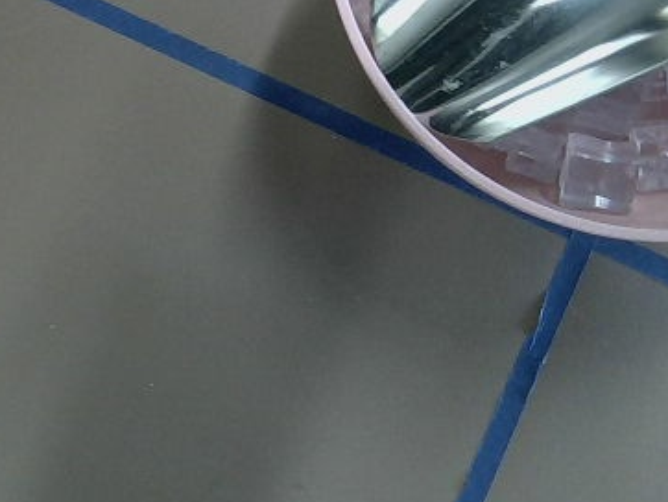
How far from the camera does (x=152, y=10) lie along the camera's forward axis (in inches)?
13.65

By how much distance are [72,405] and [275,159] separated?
127 mm

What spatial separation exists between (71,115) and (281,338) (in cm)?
12.6

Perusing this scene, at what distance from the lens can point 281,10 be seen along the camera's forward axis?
34.9 centimetres

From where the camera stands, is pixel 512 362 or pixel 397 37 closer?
pixel 397 37

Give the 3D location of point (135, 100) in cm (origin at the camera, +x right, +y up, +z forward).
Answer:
(-8.2, 6.2, 34.6)

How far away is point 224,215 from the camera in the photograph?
34.6 cm

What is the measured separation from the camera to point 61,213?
0.343 m

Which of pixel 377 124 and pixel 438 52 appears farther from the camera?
pixel 377 124

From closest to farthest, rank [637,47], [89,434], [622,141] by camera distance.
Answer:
[637,47], [622,141], [89,434]

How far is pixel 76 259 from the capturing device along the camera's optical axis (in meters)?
0.343

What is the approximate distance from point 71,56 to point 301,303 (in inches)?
5.50

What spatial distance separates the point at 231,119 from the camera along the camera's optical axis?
0.347 meters

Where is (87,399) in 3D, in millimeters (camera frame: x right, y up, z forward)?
(-98, -59, 342)

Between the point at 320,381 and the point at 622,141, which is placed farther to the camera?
the point at 320,381

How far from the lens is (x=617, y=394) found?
0.349 metres

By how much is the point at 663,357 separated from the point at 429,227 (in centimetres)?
10.6

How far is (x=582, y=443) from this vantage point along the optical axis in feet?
1.141

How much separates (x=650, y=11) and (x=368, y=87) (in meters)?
0.116

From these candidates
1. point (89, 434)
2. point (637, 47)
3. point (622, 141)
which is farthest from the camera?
point (89, 434)

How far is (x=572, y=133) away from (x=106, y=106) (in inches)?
7.26

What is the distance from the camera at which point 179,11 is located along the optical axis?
0.347m

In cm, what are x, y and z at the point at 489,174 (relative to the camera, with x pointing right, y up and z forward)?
(5.5, 2.7, 30.1)
